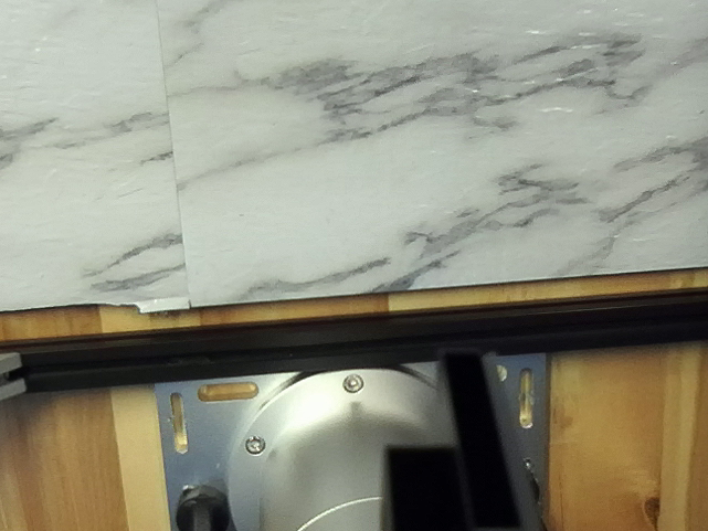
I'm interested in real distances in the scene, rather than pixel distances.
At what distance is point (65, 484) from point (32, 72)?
0.647 feet

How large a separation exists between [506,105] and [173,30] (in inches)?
5.79

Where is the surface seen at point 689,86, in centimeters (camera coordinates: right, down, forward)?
(14.8, -7.8, 52.6)

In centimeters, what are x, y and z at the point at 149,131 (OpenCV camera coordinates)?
(-8.9, -5.7, 51.0)

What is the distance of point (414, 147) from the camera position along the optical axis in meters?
0.52

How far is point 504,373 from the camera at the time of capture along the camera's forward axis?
1.828ft

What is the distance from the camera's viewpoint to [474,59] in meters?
0.51

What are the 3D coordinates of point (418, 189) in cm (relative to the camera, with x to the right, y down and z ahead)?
(2.8, -3.3, 52.7)

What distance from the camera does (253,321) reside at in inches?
21.24

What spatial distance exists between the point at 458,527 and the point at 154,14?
0.41 meters

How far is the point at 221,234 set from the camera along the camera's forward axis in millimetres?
525

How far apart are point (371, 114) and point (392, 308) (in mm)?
91

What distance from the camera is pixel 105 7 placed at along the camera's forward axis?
495 millimetres

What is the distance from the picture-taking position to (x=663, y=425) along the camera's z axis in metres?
0.57

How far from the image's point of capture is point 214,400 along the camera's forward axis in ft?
1.79

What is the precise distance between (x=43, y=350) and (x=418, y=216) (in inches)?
7.14

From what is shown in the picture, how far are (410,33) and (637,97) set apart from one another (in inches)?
4.15

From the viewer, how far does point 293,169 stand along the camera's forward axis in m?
0.52
